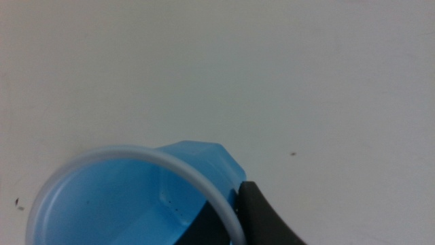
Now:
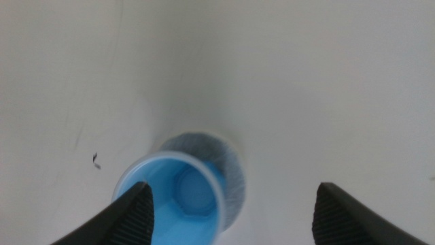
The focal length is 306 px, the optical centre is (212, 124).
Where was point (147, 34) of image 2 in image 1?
[35, 90]
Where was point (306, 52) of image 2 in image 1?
[166, 76]
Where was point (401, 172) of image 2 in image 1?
[263, 160]
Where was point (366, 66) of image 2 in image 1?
[215, 78]
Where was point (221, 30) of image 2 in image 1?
[94, 73]
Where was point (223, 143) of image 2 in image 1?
hidden
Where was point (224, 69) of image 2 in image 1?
[104, 105]
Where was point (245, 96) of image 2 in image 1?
[127, 125]
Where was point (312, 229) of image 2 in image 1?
on the gripper
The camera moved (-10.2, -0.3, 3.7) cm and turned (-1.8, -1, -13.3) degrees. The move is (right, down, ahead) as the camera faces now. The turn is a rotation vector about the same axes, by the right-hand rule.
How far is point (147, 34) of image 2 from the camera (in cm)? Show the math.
Match in image 1: (35, 90)
Lens distortion: small
With the camera's turn undone = (35, 90) rotated by (1.8, 1, 13.3) degrees = (55, 42)
Disparity in x = 55 − 147 = -92 px
Pixels from centre = 55 − 212 = -157 px
Depth = (focal length × move right − pixels from centre × move ahead) / disparity = (306 × (-10.2) − (-157) × 3.7) / (-92) = (-3121.2 − (-580.9)) / (-92) = -2540.3 / (-92) = 27.6 cm
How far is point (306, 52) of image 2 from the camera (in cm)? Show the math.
Match in image 1: (166, 76)
Lens distortion: small
With the camera's turn undone = (166, 76) rotated by (1.8, 1, 13.3) degrees = (185, 58)
Disparity in x = 185 − 306 = -121 px
Pixels from centre = 185 − 212 = -27 px
Depth = (focal length × move right − pixels from centre × move ahead) / disparity = (306 × (-10.2) − (-27) × 3.7) / (-121) = (-3121.2 − (-99.9)) / (-121) = -3021.3 / (-121) = 25.0 cm
